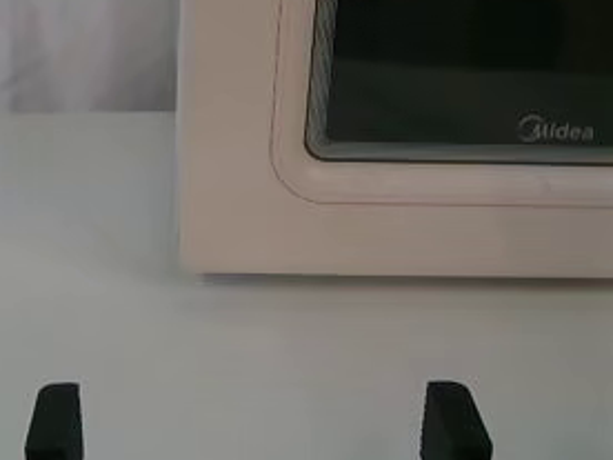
- range to point x=345, y=270: 421 mm.
- point x=43, y=38 compared to point x=260, y=301, nearer: Point x=260, y=301.
- point x=609, y=243 depth (from camera): 435 mm.
